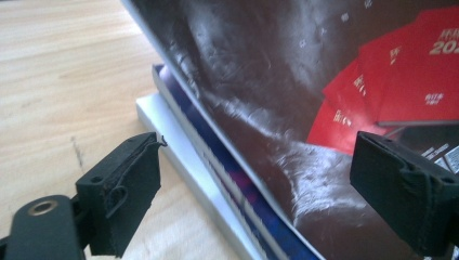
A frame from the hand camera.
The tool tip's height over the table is 73 mm.
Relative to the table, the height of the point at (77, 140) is 0 mm.
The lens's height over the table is 162 mm.
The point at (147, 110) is 22 mm above the table.
